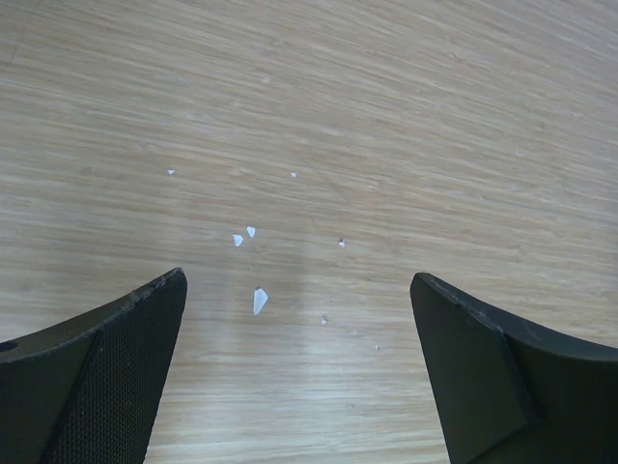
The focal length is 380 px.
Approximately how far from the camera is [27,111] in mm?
214

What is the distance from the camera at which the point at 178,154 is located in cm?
24.1

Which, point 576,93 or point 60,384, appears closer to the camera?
point 60,384

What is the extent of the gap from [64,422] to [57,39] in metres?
0.24

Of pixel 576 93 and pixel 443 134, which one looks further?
pixel 576 93

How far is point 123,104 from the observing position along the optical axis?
234 millimetres

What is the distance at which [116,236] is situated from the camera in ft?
0.72

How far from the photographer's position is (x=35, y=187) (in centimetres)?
20.9

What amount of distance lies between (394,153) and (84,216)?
0.22m

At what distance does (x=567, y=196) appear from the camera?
0.37 metres

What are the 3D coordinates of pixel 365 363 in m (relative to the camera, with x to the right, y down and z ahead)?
(0.039, 0.090, 0.262)

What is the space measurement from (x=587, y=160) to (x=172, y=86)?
1.327 feet

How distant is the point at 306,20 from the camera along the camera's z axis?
293 millimetres

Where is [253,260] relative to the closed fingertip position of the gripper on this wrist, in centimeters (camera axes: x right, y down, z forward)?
(-3.3, -0.1, 9.7)

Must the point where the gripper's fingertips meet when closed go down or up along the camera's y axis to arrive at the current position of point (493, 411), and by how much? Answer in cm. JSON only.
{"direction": "down", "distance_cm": 2.3}

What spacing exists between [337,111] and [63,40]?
0.600 feet

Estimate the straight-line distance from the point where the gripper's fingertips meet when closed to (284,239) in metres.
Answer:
0.11

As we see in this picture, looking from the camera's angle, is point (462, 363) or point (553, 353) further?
point (462, 363)

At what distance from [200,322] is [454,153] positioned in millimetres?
246

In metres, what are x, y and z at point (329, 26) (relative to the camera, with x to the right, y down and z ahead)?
(0.016, -0.165, 0.300)

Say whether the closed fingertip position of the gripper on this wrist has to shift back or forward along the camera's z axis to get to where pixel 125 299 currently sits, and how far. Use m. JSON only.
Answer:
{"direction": "back", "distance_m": 0.038}

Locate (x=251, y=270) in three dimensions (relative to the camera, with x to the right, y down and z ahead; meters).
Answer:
(-0.038, 0.023, 0.245)

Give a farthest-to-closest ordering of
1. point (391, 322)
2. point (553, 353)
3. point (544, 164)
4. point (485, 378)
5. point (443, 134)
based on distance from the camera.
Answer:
1. point (544, 164)
2. point (443, 134)
3. point (391, 322)
4. point (485, 378)
5. point (553, 353)

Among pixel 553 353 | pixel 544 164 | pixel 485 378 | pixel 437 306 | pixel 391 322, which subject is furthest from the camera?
pixel 544 164

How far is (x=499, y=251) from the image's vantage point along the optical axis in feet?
1.06

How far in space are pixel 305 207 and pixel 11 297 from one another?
0.579 feet

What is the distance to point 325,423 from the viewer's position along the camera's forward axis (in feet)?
0.81
